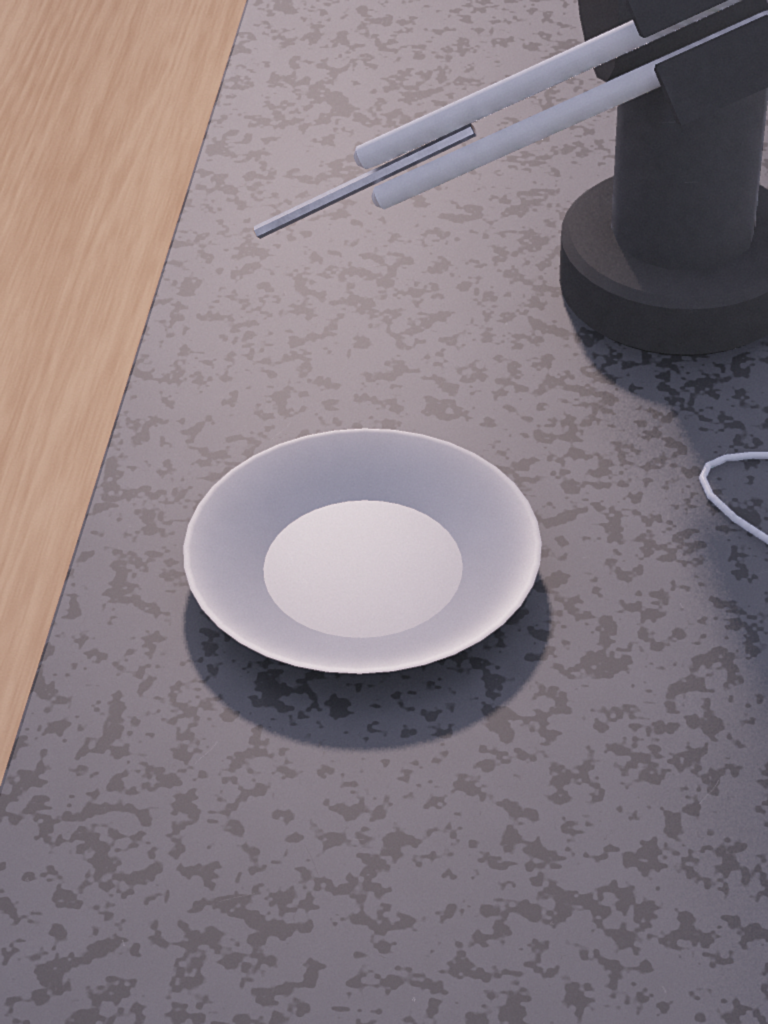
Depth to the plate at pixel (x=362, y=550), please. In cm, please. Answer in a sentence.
I'd estimate 106.7cm.

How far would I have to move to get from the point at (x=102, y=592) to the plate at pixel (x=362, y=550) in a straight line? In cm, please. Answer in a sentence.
My estimate is 11.4cm.

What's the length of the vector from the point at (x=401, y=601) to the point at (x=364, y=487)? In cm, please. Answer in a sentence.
The distance is about 7.2cm.

